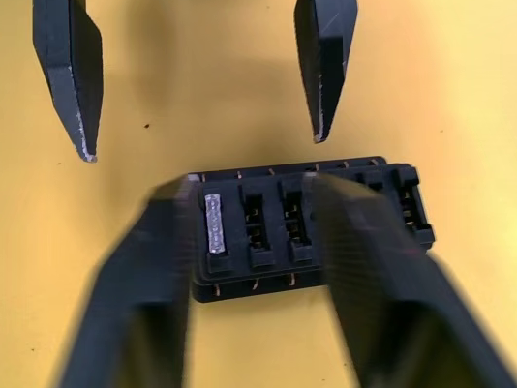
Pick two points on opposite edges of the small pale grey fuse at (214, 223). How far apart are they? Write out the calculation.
Real size ≈ 2.0 cm
Edge pixels: (212, 194), (217, 254)
Apparent size = √((217 - 212)² + (254 - 194)²) = 60 px
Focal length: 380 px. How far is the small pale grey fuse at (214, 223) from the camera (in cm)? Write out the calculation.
Depth = focal length × real size / apparent size = 380 × 2.0 / 60 = 12.7 cm
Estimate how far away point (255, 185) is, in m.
0.139
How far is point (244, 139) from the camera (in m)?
0.172
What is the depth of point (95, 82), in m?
0.128
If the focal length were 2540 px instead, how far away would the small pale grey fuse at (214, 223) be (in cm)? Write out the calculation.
Depth = focal length × real size / apparent size = 2540 × 2.0 / 60 = 84.7 cm
